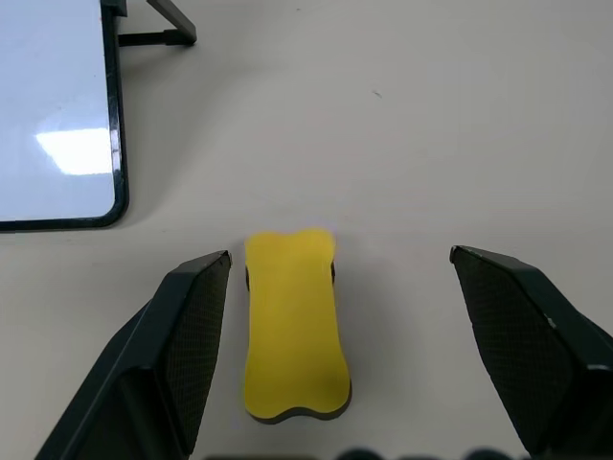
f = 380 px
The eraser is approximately 2.7 cm in width.
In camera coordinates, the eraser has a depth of 11.6 cm.
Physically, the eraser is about 5.5 cm in length.
